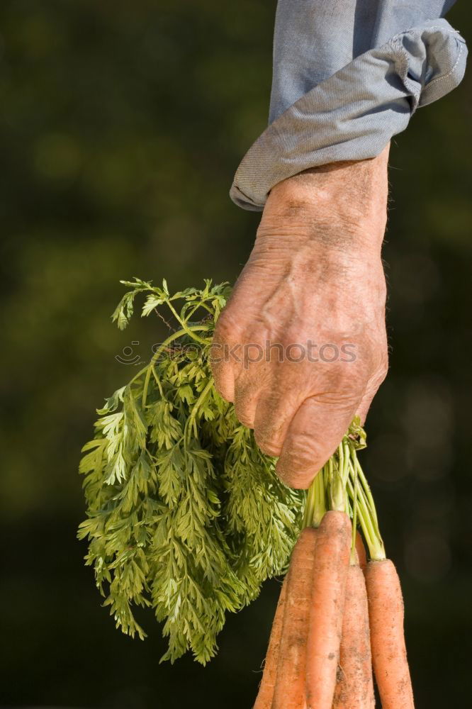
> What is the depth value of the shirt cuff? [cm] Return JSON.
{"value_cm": 60.1}
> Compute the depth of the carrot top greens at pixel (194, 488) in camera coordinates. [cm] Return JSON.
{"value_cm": 71.8}
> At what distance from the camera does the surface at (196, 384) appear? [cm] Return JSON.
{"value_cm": 72.9}
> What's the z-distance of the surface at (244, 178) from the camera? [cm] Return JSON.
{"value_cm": 63.7}
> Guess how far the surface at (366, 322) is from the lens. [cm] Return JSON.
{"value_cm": 60.5}
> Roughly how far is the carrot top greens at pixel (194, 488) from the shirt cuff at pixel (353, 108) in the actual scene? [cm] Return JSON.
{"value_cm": 26.3}
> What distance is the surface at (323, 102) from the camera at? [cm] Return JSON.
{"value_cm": 60.1}
